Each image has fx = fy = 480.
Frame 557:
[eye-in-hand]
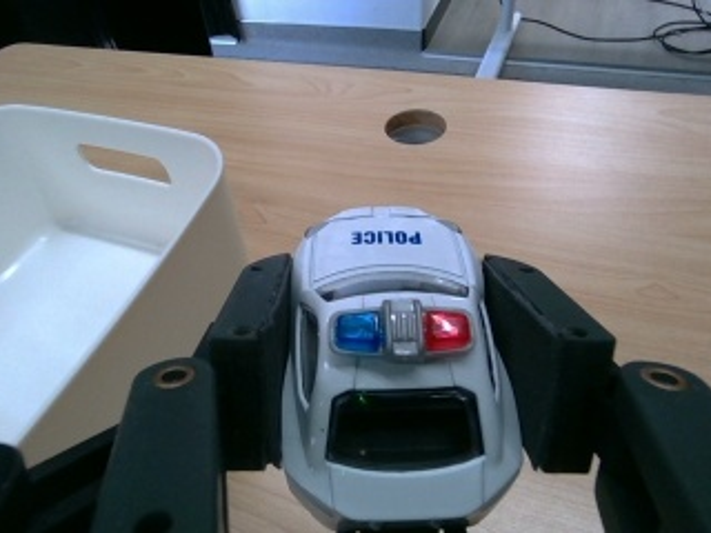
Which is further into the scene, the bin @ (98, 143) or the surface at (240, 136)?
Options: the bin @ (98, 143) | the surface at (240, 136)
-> the surface at (240, 136)
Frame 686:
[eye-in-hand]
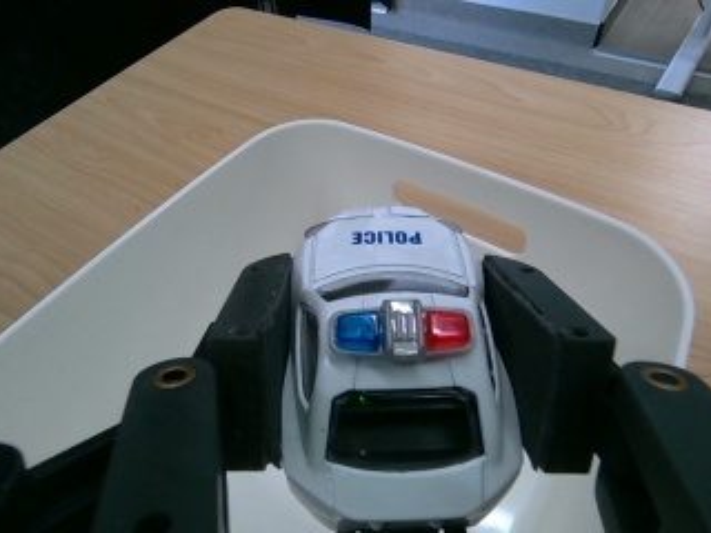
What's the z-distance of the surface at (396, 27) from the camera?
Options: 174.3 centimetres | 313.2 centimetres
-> 174.3 centimetres
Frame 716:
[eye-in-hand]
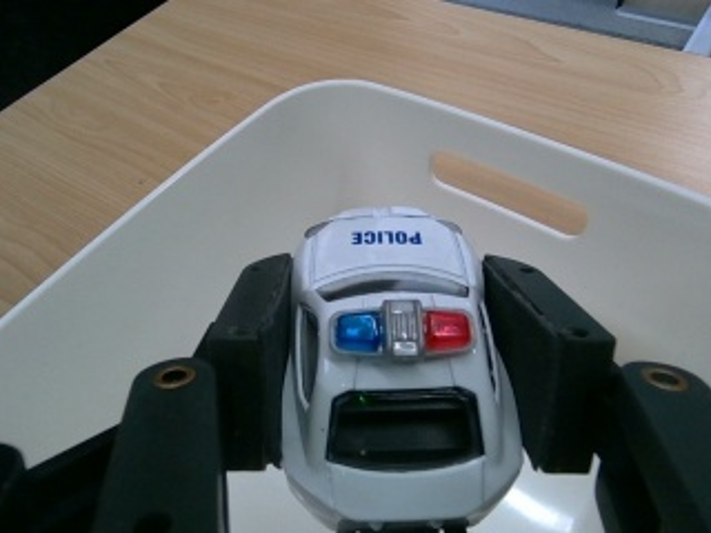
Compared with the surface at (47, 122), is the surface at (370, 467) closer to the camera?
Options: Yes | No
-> Yes
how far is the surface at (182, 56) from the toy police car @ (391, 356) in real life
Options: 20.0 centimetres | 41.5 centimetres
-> 41.5 centimetres
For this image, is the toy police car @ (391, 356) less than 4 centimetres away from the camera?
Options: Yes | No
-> No
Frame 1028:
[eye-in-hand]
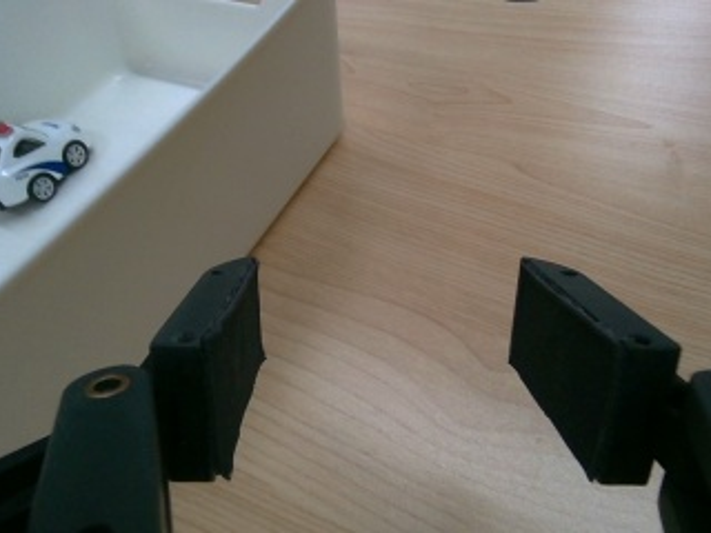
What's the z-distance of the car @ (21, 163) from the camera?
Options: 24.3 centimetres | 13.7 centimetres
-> 24.3 centimetres
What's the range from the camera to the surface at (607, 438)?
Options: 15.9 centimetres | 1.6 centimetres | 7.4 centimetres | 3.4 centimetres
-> 7.4 centimetres
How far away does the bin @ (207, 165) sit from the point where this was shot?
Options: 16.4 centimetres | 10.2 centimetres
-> 16.4 centimetres
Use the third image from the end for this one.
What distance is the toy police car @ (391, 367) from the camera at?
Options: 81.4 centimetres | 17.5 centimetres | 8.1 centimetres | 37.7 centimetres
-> 8.1 centimetres
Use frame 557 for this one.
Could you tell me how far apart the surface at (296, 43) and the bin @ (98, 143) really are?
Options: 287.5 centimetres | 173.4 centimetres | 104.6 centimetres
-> 173.4 centimetres
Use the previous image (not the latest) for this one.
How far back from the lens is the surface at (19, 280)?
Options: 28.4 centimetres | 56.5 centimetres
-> 28.4 centimetres
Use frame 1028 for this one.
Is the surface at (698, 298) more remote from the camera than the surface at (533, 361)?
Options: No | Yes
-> Yes
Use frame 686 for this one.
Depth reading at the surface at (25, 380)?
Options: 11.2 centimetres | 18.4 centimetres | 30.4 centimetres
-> 18.4 centimetres
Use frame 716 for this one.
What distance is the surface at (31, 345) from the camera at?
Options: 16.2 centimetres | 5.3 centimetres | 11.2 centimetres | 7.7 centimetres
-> 16.2 centimetres
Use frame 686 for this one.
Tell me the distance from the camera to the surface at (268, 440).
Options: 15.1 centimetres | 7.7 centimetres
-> 7.7 centimetres
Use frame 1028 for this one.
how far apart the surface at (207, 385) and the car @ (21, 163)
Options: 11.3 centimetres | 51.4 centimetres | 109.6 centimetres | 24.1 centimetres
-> 24.1 centimetres
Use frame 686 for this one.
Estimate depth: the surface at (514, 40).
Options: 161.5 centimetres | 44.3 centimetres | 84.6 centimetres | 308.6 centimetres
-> 161.5 centimetres
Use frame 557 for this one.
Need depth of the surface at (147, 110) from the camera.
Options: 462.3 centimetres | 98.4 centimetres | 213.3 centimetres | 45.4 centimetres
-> 45.4 centimetres
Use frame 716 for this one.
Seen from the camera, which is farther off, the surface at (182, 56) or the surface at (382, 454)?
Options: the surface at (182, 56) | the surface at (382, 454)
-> the surface at (182, 56)
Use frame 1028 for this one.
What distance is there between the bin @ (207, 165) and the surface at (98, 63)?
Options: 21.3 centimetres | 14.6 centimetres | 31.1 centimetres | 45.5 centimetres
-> 21.3 centimetres
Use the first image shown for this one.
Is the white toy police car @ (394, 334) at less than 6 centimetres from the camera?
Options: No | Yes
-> No
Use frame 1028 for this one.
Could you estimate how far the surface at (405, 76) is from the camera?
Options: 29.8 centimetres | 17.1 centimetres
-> 29.8 centimetres
